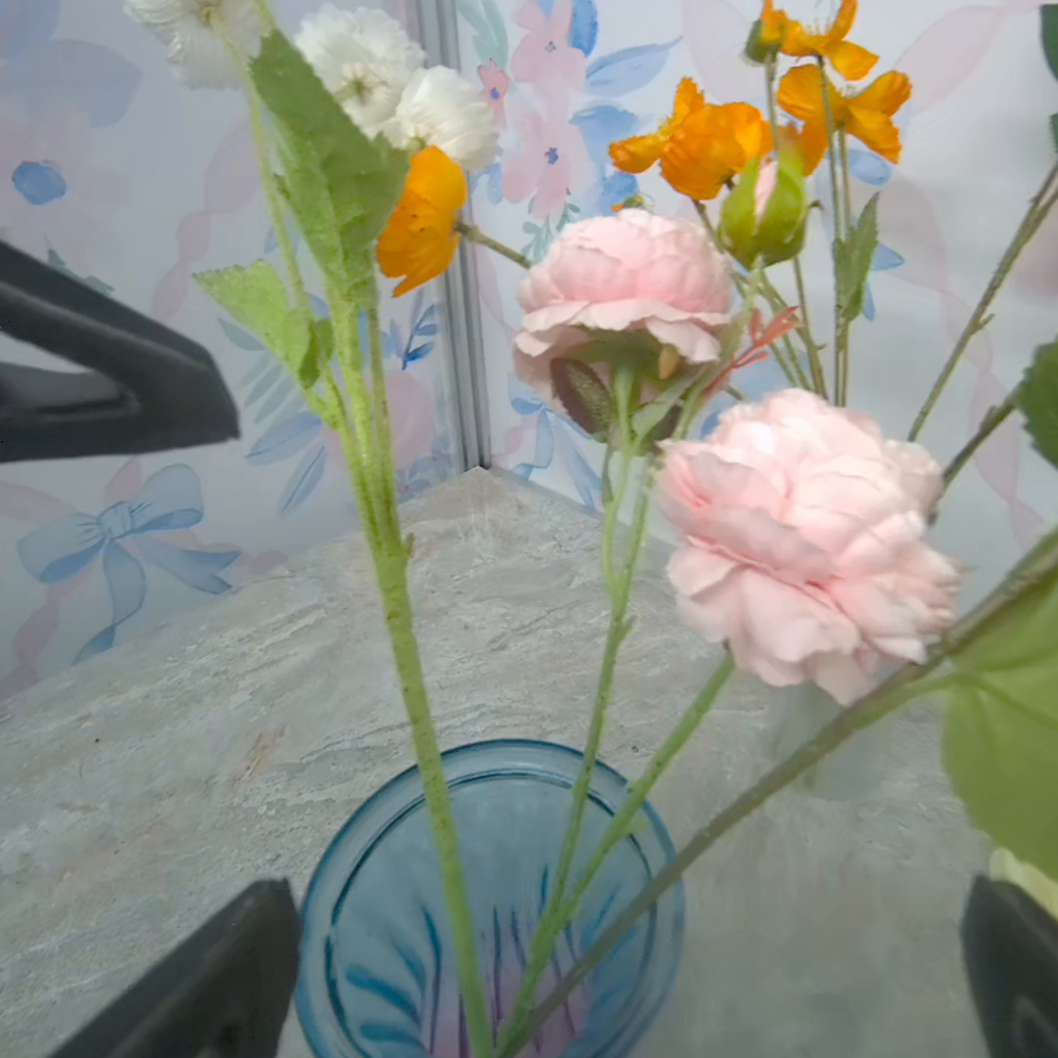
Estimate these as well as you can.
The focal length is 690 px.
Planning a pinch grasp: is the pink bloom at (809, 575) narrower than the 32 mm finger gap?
nope
